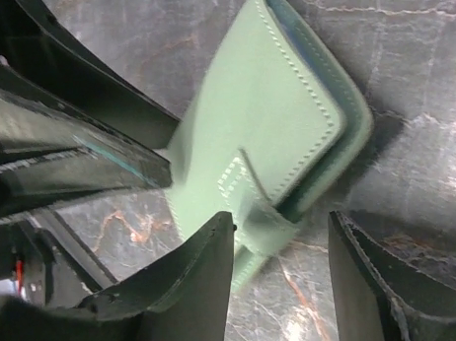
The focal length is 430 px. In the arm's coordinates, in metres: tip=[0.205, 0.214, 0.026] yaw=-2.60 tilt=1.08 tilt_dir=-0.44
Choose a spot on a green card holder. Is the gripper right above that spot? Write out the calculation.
Green card holder: at (269, 137)
Going straight down, the gripper lands at: (280, 219)
Gap right in the picture ≈ -0.003 m
Gap up in the picture ≈ 0.028 m
Picture right, in the arm's axes = (cos(yaw), sin(yaw)) = (cos(-2.60), sin(-2.60)) = (-0.857, -0.516)
Picture up, in the arm's axes = (-sin(yaw), cos(yaw)) = (0.516, -0.857)
Move = gap right × picture right + gap up × picture up = -0.003 × (-0.857, -0.516) + 0.028 × (0.516, -0.857) = (0.017, -0.022) m
Target = tip + move = (0.205, 0.214) + (0.017, -0.022) = (0.222, 0.192) m
Length of the move = √(0.017² + (-0.022)²) = 0.028 m
Lined up (within 0.02 m)? 0.028 ≥ 0.02, so no
